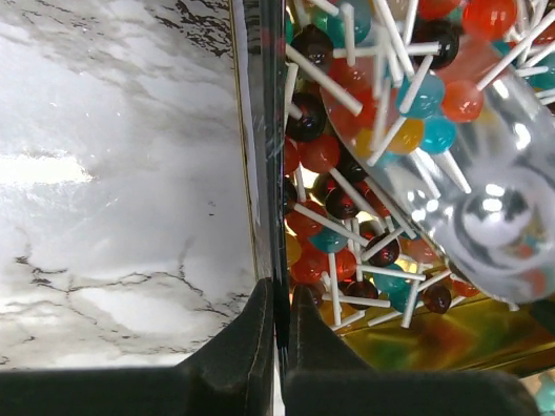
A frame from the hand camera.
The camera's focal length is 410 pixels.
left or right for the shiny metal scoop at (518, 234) right
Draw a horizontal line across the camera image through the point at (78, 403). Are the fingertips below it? no
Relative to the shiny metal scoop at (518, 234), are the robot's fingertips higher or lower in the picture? lower
